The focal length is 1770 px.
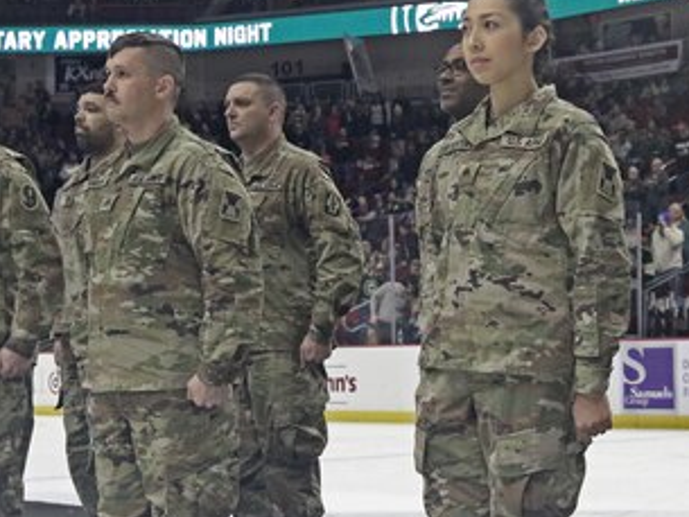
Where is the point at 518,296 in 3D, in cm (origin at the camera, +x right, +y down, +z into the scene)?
(40, 9, 409)

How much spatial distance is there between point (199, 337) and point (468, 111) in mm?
969

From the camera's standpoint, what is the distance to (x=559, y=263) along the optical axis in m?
4.12

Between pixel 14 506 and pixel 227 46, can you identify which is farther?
pixel 227 46

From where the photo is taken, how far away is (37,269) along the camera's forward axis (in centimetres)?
565

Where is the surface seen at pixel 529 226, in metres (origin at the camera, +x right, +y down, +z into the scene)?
(0.43, -0.07, 4.13)

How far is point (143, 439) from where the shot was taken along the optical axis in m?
4.86

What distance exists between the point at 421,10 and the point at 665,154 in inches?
326

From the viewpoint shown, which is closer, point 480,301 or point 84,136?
point 480,301

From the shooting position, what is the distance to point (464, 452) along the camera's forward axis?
165 inches

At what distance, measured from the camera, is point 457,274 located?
166 inches

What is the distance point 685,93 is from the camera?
27854 millimetres

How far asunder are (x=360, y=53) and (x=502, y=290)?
1180 inches

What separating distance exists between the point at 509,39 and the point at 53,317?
2.10m

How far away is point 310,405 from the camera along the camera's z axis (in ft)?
21.4

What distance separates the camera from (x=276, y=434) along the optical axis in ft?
21.3

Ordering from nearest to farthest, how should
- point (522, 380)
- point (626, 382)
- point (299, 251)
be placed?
point (522, 380), point (299, 251), point (626, 382)

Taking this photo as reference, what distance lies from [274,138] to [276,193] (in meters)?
0.25

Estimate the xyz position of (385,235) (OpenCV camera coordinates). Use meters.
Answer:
(0.43, -0.23, 18.52)

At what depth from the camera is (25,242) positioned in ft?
18.5

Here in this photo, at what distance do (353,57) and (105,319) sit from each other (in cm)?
2920

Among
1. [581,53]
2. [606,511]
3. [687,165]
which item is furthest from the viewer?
[581,53]
